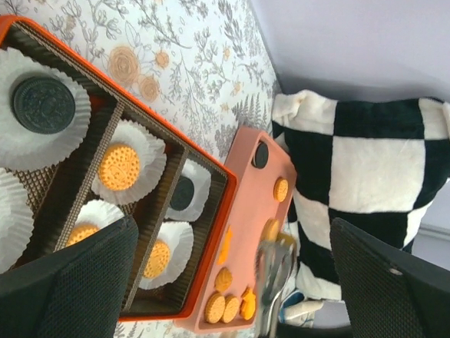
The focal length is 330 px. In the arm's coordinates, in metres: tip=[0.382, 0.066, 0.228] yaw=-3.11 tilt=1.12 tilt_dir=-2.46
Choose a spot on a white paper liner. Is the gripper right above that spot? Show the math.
White paper liner: pixel (12, 148)
Where the gripper would land: (2, 162)
Gap right in the image ~ 0.009 m
Gap up in the image ~ 0.009 m
Image right, in the arm's axes = (cos(yaw), sin(yaw)) = (cos(-3.11), sin(-3.11)) = (-1.000, -0.032)
Image up, in the arm's axes = (-sin(yaw), cos(yaw)) = (0.032, -1.000)
Move = gap right * image right + gap up * image up = 0.009 * (-1.000, -0.032) + 0.009 * (0.032, -1.000) = (-0.009, -0.009) m
Goal = tip + move = (0.382, 0.066) + (-0.009, -0.009) = (0.373, 0.057) m
Length of the move = sqrt((-0.009)**2 + (-0.009)**2) = 0.013 m
Lined up (within 0.02 m)? 0.013 < 0.02, so yes
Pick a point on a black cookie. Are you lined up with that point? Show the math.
Black cookie: pixel (41, 97)
Where the gripper would land: (2, 162)
Gap right in the image ~ 0.033 m
Gap up in the image ~ 0.048 m
Image right, in the arm's axes = (cos(yaw), sin(yaw)) = (cos(-3.11), sin(-3.11)) = (-1.000, -0.032)
Image up, in the arm's axes = (-sin(yaw), cos(yaw)) = (0.032, -1.000)
Move = gap right * image right + gap up * image up = 0.033 * (-1.000, -0.032) + 0.048 * (0.032, -1.000) = (-0.031, -0.049) m
Goal = tip + move = (0.382, 0.066) + (-0.031, -0.049) = (0.351, 0.017) m
Length of the move = sqrt((-0.031)**2 + (-0.049)**2) = 0.058 m
Lined up (within 0.02 m)? 0.058 >= 0.02, so no
